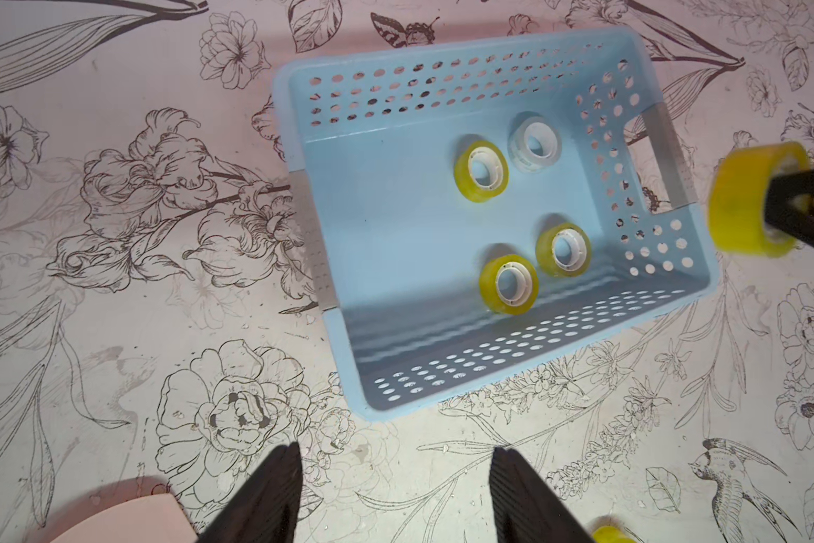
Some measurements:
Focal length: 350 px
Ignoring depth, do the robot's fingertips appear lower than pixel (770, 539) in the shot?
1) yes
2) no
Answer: 2
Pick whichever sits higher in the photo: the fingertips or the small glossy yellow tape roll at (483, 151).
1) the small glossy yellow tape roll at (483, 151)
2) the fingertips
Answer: 1
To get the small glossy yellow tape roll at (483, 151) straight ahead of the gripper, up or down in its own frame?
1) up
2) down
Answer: 1
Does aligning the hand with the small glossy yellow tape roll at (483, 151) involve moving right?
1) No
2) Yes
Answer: 2
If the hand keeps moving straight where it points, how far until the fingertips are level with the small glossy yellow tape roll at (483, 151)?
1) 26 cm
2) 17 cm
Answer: 1
